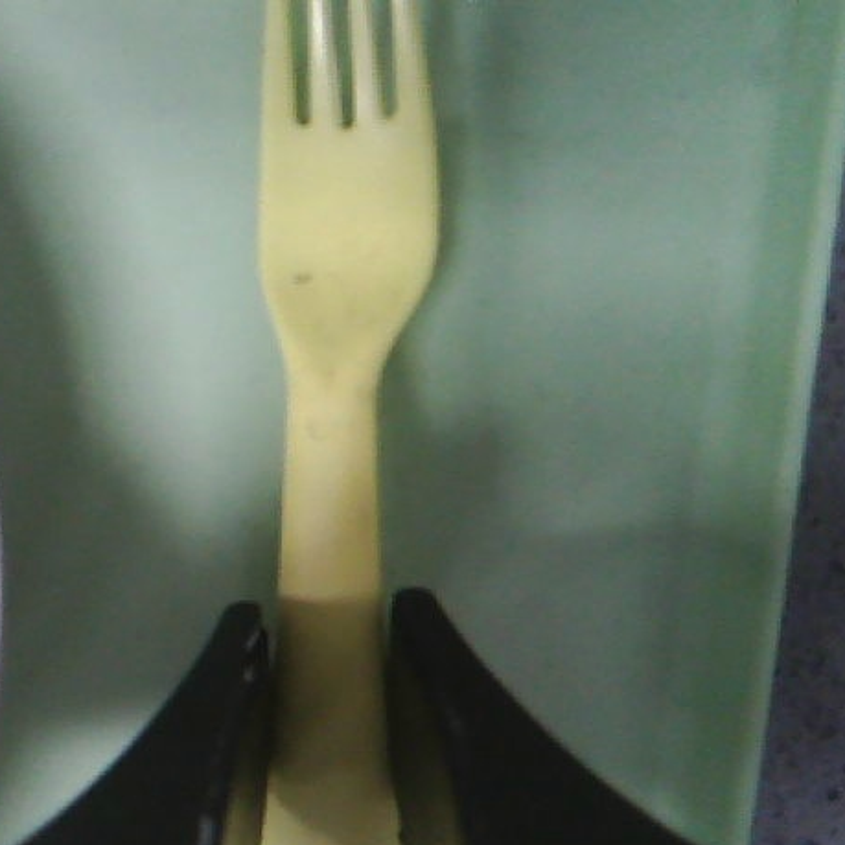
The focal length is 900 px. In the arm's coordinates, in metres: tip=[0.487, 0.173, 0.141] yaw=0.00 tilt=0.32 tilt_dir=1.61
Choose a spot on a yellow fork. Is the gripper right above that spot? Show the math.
Yellow fork: pixel (335, 352)
Spot straight below the gripper: (345, 669)
Gap right in the picture ≈ 0.000 m
Gap up in the picture ≈ 0.041 m
Picture right, in the arm's axes = (cos(yaw), sin(yaw)) = (cos(0.00), sin(0.00)) = (1.000, 0.000)
Picture up, in the arm's axes = (-sin(yaw), cos(yaw)) = (0.000, 1.000)
Move = gap right × picture right + gap up × picture up = 0.000 × (1.000, 0.000) + 0.041 × (0.000, 1.000) = (0.000, 0.041) m
New position = tip + move = (0.487, 0.173) + (0.000, 0.041) = (0.487, 0.214) m
Distance to move = √(0.000² + 0.041²) = 0.041 m
Lined up (within 0.02 m)? 0.041 ≥ 0.02, so no
